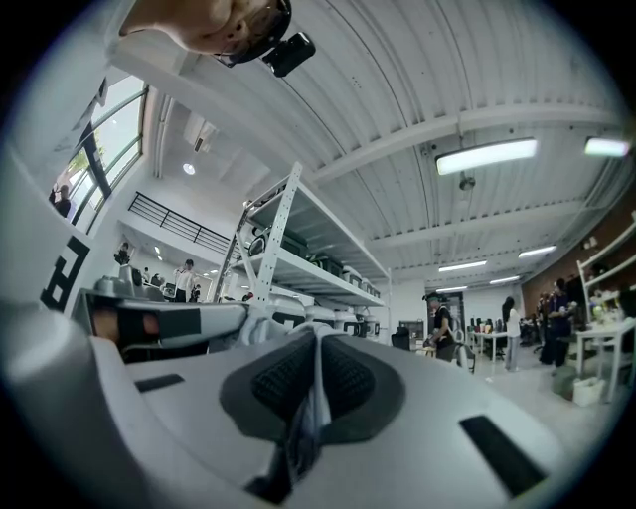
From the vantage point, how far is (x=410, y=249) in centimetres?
319.0

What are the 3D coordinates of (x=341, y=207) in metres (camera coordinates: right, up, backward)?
(0.380, 0.794, -2.383)

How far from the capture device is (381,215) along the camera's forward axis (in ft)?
7.908

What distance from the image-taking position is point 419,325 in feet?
13.672

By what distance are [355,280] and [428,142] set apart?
168.4 cm

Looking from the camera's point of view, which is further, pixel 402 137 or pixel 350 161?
pixel 350 161

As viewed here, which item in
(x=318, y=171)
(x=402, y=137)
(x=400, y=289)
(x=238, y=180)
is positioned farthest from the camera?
(x=400, y=289)

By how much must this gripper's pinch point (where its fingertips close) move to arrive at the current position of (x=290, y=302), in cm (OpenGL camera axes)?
(-14.9, -21.4, -71.2)

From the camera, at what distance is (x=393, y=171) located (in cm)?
162.0

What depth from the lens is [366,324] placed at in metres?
1.610

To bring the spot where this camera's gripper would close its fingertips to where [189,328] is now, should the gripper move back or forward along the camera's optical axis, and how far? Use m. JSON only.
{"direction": "back", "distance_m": 0.024}

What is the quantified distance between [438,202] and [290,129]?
2257 millimetres

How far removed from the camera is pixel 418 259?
3599 mm

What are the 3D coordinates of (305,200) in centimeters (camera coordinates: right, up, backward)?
(-7.7, 33.6, -87.9)

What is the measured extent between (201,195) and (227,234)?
1669 mm

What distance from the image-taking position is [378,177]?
1.752m

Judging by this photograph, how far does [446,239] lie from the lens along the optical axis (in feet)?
8.397

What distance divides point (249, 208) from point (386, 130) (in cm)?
152.0

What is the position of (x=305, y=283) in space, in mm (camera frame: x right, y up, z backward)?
(-96, -216, -1127)

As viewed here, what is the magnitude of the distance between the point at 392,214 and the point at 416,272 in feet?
8.856

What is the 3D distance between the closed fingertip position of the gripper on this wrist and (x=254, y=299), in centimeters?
44.8

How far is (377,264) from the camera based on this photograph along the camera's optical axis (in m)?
1.665

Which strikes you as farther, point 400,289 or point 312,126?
point 400,289

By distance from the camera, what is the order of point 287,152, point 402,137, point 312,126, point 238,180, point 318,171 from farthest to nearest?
point 238,180, point 318,171, point 287,152, point 312,126, point 402,137

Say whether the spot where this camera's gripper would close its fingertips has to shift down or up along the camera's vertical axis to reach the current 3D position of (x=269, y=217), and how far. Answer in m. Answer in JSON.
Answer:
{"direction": "up", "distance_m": 0.338}

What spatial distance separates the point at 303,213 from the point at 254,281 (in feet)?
1.989
